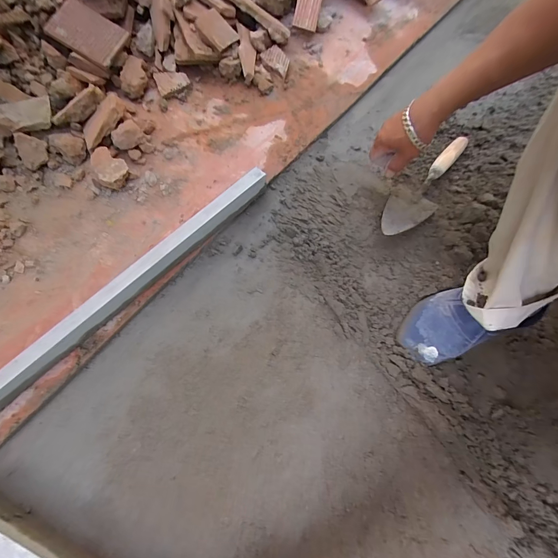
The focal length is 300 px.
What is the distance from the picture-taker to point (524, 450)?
1.538 feet

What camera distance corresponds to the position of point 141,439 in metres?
0.455

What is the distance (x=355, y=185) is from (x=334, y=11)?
0.531 m

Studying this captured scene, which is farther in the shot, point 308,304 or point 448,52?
point 448,52

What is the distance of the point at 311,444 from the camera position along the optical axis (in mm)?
464

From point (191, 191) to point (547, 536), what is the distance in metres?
0.782

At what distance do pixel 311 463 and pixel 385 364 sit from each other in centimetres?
19.0

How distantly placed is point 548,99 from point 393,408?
0.831 m

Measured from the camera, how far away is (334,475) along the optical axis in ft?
1.478

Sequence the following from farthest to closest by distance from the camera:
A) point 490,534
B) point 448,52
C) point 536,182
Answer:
point 448,52
point 490,534
point 536,182

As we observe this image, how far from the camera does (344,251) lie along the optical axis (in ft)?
1.868

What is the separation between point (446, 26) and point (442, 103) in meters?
0.644

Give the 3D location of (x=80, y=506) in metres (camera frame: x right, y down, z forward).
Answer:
(-0.293, 0.336, 0.424)

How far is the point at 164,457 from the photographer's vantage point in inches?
17.64

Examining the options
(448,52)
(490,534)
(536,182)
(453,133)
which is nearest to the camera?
(536,182)

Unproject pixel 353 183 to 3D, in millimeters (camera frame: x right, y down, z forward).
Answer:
(153, -198, 628)

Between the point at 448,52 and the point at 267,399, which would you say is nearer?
the point at 267,399

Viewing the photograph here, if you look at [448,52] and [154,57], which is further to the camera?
[448,52]

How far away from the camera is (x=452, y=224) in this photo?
582 millimetres

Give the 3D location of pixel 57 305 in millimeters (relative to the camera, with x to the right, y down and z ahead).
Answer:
(-394, 46, 509)

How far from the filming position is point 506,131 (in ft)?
2.221

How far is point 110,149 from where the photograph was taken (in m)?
0.609

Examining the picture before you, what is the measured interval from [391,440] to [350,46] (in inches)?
34.92
